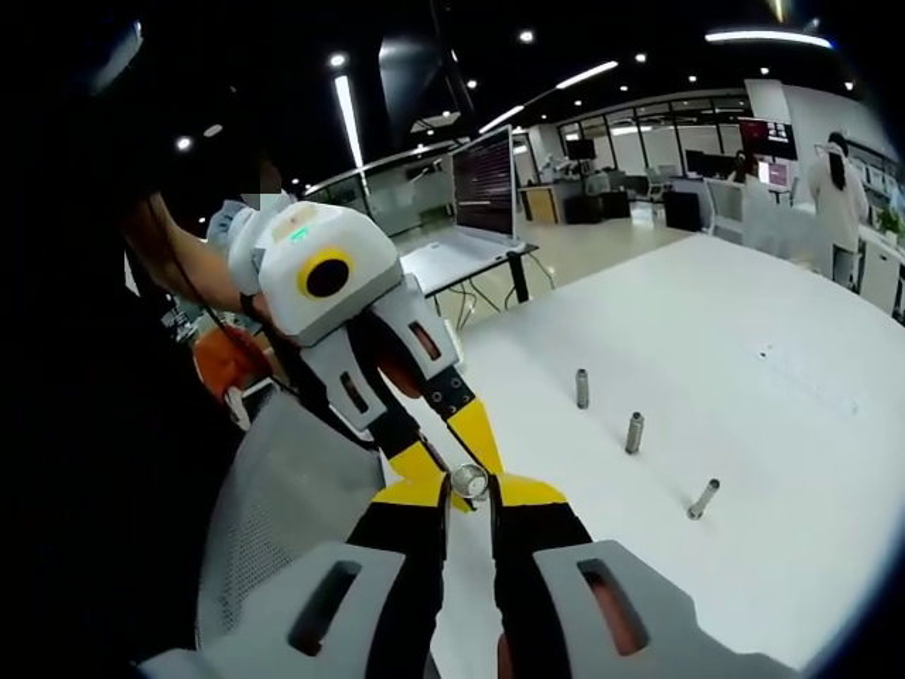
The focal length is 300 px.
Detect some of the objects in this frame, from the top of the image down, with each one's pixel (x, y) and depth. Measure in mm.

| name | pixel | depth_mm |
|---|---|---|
| computer monitor | [580, 149] | 4085 |
| computer monitor | [482, 169] | 576 |
| gray mesh chair | [656, 186] | 3836 |
| laptop | [482, 234] | 662 |
| orange chair | [224, 362] | 1132 |
| gray mesh chair | [293, 485] | 252 |

